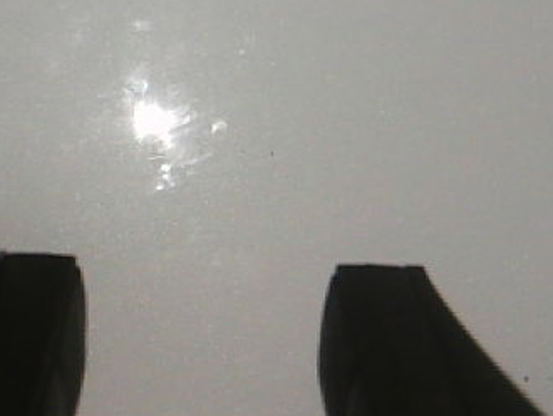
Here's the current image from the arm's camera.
**Question:** Looking at this photo, what's the depth of the spot at pixel column 265, row 415, in millimeters? Number only.
**Answer:** 335

**Question:** What's the 3D distance the spot at pixel column 215, row 207 to the spot at pixel column 71, row 287, in millimeters? Number only.
**Answer:** 255

**Question:** For the spot at pixel column 438, row 218 and the spot at pixel column 71, row 287, which is farther from the camera?
**Answer:** spot at pixel column 438, row 218

**Question:** If you stretched a string from the spot at pixel column 438, row 218 straight to the spot at pixel column 399, row 411, how long would it be, in millimeters? Number only.
**Answer:** 281

**Question:** If I'm looking through this camera, how far away is the spot at pixel column 399, row 411, in millimeters? Number only.
**Answer:** 89

**Question:** What is the depth value of the spot at pixel column 317, row 390, in millimeters? Number only.
**Answer:** 338

